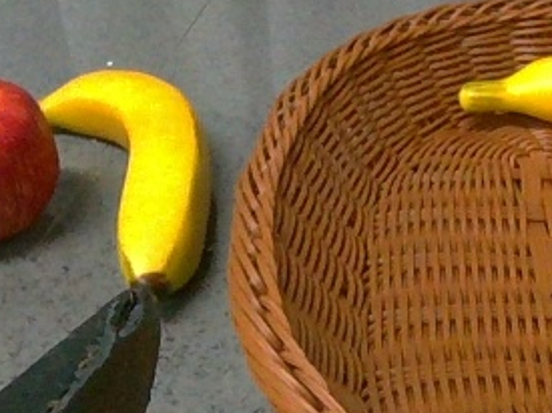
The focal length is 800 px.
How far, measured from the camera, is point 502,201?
0.357 m

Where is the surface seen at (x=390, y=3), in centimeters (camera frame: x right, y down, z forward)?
(8.8, -15.7, 59.9)

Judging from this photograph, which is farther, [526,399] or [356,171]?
[356,171]

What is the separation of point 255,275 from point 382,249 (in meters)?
0.098

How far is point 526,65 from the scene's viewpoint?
412 mm

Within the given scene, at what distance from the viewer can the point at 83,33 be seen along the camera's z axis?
57.8cm

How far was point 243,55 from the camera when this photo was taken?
53.1cm

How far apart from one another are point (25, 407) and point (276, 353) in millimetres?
143

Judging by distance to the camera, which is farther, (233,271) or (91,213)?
(91,213)

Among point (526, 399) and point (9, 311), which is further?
point (9, 311)

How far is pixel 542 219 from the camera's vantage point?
344 mm

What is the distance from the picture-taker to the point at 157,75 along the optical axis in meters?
0.515

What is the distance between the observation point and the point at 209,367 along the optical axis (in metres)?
0.309

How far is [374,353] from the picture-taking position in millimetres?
290

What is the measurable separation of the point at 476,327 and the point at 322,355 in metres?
0.067

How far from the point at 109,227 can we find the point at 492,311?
0.595 ft

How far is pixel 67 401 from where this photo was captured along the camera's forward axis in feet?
0.268

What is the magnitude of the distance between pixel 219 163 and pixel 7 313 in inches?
5.05

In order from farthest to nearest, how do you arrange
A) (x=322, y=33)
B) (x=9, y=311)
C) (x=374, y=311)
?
(x=322, y=33) → (x=9, y=311) → (x=374, y=311)

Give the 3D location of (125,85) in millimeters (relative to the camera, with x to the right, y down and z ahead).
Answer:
(-77, -64, 425)

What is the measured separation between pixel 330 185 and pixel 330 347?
85mm

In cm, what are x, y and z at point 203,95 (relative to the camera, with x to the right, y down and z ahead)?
(-4.2, -6.7, 48.7)

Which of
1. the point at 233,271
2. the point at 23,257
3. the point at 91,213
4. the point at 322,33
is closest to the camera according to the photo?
the point at 233,271
